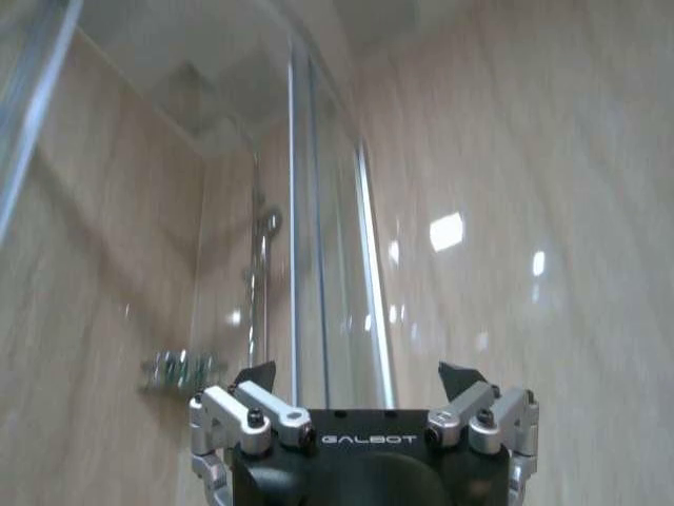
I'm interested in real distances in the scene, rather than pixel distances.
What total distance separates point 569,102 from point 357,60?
83.1 centimetres

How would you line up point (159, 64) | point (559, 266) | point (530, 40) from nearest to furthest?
point (559, 266)
point (530, 40)
point (159, 64)

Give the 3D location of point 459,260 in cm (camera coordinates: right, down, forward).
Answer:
(36.3, 0.6, 104.3)

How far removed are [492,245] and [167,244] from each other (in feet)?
4.19

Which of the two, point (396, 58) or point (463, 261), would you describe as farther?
point (396, 58)

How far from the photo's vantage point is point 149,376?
4.079ft

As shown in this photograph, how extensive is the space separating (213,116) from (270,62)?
0.33m

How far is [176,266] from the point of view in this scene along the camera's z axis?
58.39 inches

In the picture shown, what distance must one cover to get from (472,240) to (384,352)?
0.37 m

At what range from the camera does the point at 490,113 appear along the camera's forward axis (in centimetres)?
115.7

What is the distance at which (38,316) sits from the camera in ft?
3.23

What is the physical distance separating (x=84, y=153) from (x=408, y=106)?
47.38 inches

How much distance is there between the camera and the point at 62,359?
1.01 m

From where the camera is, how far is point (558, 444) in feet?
2.58

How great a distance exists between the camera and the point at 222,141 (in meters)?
1.73

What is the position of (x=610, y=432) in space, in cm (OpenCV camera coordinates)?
(59.7, 29.0, 75.2)

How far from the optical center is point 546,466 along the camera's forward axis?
765 mm

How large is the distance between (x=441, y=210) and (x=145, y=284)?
1131mm

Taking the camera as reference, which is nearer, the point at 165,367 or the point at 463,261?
the point at 463,261

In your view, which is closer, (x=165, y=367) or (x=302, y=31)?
(x=302, y=31)

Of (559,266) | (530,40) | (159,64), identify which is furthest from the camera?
(159,64)

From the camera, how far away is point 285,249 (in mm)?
1369

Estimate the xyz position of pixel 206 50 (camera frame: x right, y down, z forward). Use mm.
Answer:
(-549, -640, 1397)
